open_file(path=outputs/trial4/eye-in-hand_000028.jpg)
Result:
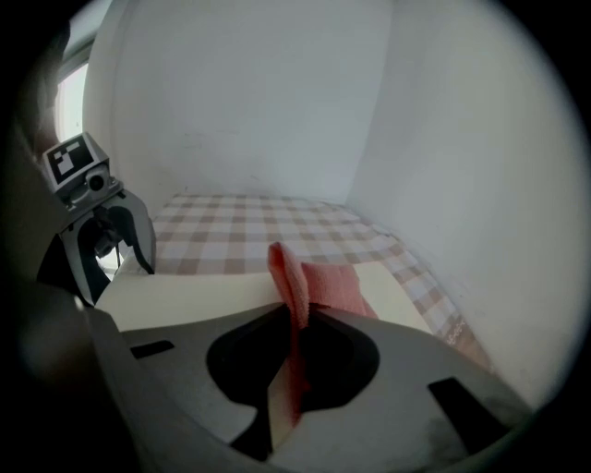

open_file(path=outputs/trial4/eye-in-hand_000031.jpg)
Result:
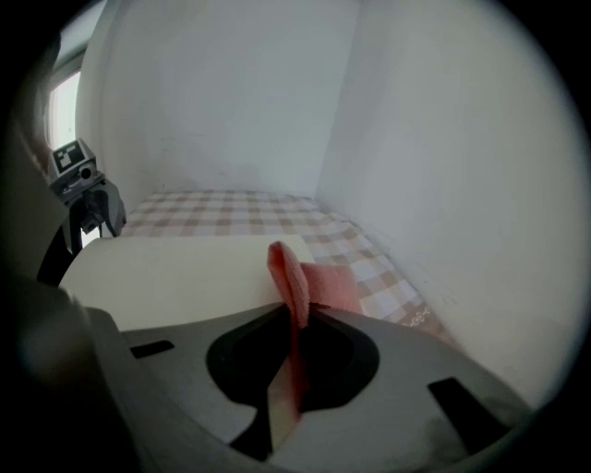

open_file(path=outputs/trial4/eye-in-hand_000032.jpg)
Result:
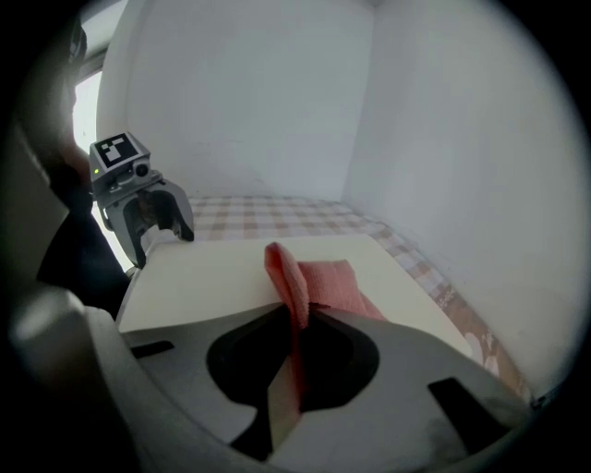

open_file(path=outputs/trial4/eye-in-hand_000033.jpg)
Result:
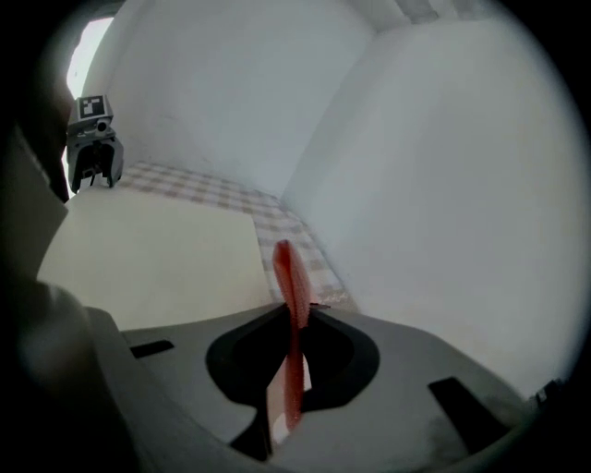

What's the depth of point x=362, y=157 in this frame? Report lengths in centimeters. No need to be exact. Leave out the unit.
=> 38
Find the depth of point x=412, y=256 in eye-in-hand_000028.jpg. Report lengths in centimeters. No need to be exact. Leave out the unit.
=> 32
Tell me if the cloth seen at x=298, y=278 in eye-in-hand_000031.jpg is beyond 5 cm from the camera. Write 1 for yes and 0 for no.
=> 1
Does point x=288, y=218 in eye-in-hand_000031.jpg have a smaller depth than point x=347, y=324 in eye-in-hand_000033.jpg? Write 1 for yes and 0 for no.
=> 0
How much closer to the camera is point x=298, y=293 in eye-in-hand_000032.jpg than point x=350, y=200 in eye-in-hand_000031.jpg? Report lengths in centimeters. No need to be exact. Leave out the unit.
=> 36
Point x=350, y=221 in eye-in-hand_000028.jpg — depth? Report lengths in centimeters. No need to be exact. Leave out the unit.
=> 43
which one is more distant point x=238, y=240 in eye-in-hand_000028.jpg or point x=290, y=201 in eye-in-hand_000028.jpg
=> point x=290, y=201 in eye-in-hand_000028.jpg
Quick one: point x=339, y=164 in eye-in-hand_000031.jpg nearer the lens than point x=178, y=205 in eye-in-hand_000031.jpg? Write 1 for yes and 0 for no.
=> 0
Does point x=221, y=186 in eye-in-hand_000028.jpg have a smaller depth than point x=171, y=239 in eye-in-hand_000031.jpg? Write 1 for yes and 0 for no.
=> 0
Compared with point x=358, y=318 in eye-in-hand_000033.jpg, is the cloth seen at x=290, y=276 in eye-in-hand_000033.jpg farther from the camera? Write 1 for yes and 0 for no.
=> 1
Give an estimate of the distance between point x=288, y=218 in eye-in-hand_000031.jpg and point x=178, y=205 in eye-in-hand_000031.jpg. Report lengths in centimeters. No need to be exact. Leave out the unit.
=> 32
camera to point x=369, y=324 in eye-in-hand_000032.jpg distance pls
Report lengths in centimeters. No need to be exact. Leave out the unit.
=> 7
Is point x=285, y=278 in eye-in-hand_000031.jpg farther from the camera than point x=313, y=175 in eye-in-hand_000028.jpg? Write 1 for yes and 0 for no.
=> 0
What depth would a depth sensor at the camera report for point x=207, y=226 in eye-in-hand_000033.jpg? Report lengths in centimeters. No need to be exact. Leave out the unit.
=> 21
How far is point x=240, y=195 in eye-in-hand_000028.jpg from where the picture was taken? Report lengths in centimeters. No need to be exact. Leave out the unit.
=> 44
